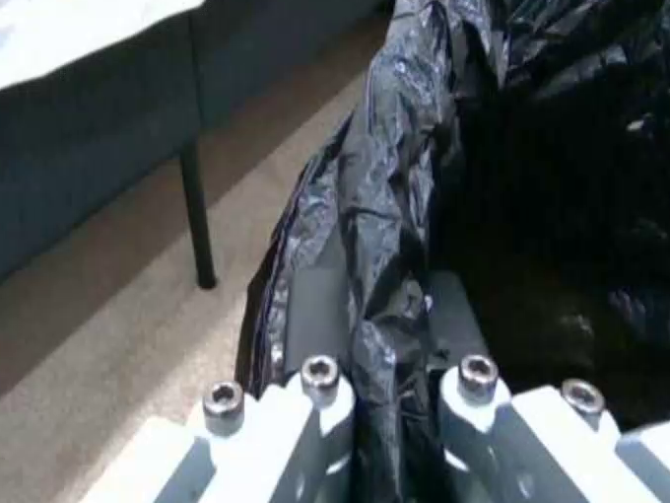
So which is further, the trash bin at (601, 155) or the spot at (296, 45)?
The spot at (296, 45)
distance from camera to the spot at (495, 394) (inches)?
About 3.6 inches
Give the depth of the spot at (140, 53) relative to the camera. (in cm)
About 45.8 centimeters
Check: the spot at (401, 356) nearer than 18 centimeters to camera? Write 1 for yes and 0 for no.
1
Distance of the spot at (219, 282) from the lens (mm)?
About 702 millimeters
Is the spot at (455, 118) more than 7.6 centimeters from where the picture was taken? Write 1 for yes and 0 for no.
1
